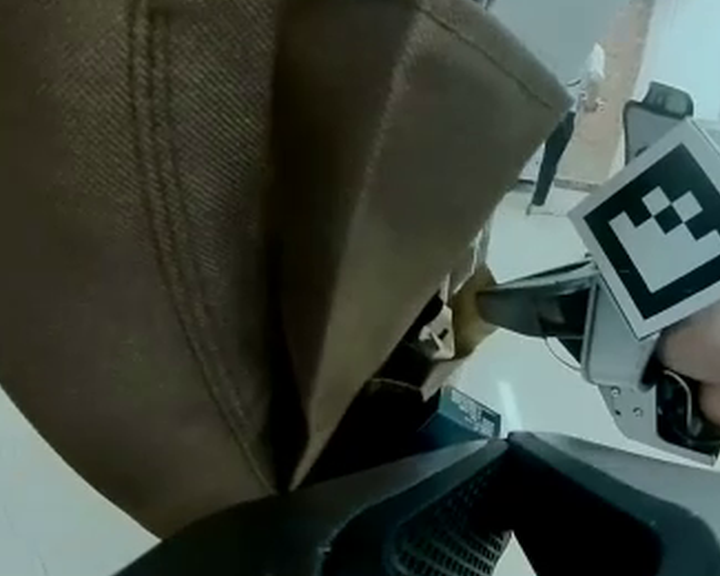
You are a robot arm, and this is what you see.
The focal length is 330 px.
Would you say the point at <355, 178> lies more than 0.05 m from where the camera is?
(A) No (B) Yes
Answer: B
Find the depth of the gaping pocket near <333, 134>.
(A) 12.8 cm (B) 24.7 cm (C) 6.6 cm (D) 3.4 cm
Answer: C
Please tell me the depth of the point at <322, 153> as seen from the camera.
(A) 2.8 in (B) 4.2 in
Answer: A
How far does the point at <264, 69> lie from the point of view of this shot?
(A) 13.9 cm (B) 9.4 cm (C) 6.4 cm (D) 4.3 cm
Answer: C
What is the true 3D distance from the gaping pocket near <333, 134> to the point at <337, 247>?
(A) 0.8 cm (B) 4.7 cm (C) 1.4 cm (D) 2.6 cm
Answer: D
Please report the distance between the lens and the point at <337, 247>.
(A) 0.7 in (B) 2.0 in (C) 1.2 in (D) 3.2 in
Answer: D
